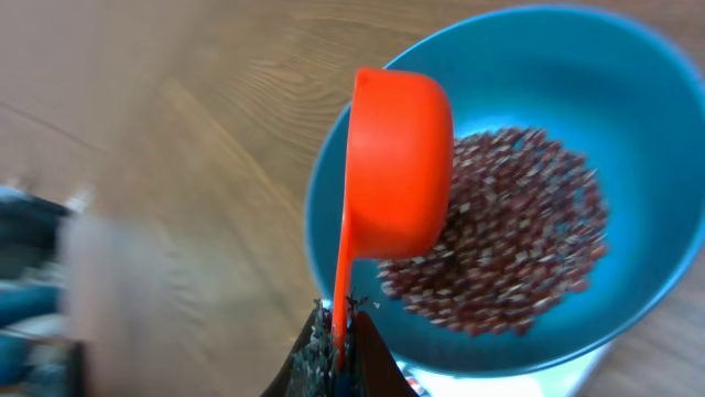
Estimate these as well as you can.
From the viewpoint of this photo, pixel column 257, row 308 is 336 mm away.
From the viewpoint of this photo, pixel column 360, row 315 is 85 mm away.
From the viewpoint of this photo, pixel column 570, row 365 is 169 mm away.
